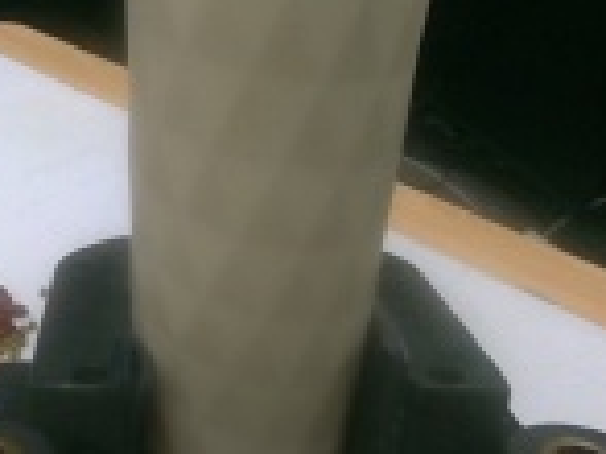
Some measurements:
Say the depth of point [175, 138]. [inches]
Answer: around 2.9 in
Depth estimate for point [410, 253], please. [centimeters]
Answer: around 53.2 cm
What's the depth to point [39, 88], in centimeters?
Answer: around 65.0 cm
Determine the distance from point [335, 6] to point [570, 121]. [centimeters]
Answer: around 196.8 cm
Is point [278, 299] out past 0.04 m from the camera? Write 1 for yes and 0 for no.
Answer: 1
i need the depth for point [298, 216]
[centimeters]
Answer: around 7.5 cm
